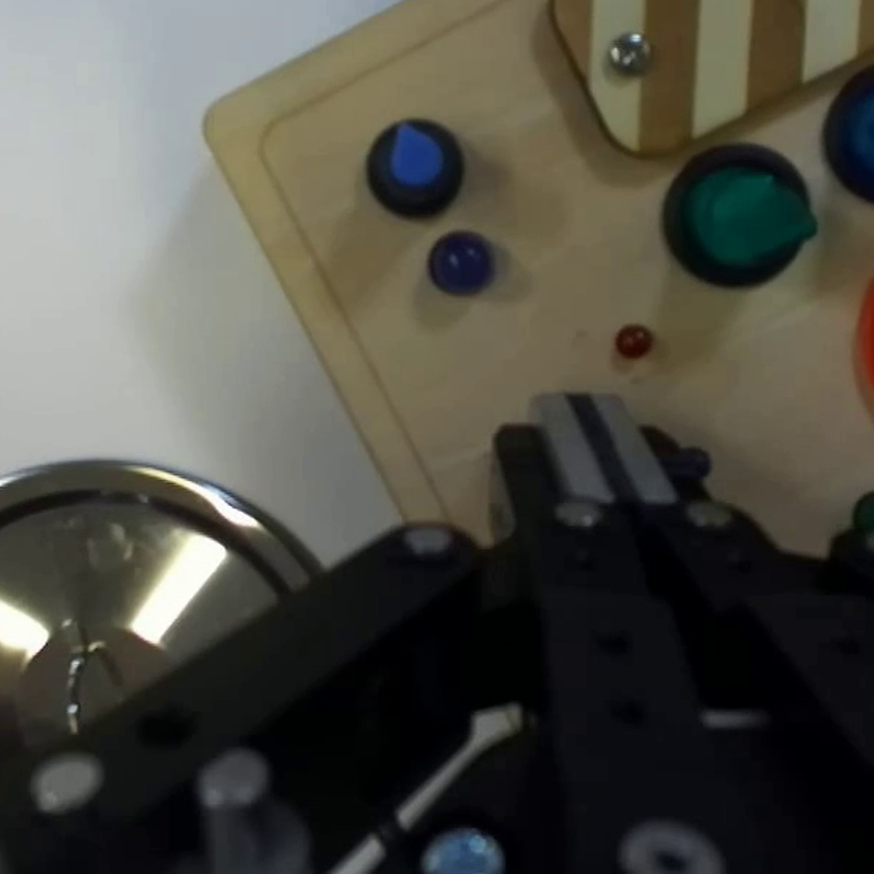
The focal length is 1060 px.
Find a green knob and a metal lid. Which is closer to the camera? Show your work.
Green knob: pixel (748, 219), depth ≈ 15.5 cm
Metal lid: pixel (97, 564), depth ≈ 20.8 cm
Depths: 15.5 < 20.8
Answer: green knob
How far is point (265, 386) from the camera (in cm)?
20.5
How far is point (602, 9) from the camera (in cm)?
15.7
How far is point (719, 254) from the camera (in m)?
0.157
